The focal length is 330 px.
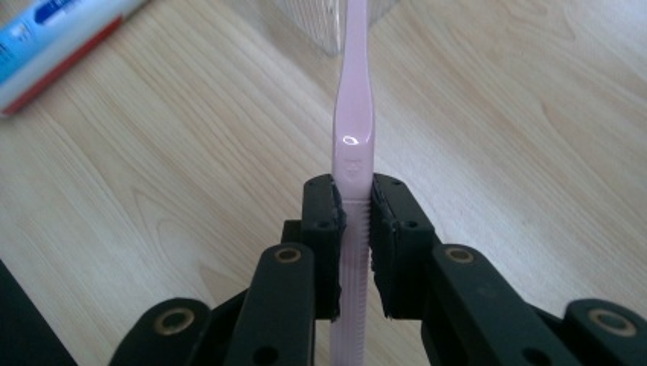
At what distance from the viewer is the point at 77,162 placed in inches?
9.24

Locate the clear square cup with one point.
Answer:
(319, 19)

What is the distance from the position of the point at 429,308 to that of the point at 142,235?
20.8 cm

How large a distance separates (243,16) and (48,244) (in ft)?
0.694

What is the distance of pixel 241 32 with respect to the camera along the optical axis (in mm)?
239

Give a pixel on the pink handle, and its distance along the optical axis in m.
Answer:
(356, 144), 0.089 m

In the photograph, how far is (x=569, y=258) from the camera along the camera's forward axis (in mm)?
200

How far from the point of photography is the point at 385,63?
22.7 cm

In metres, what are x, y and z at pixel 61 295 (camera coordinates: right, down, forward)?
(-0.176, 0.076, 0.222)

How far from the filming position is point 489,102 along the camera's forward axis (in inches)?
8.56

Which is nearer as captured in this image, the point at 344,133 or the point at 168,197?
the point at 344,133

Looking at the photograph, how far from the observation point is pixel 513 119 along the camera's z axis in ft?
0.704

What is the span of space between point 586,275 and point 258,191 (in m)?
0.209

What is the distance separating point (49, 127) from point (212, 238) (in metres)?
0.151

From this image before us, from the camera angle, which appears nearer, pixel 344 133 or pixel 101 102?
pixel 344 133

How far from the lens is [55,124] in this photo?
24.1 centimetres

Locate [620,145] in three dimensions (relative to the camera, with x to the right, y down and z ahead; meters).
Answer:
(0.187, -0.023, 0.207)

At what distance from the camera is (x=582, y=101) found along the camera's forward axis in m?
0.213
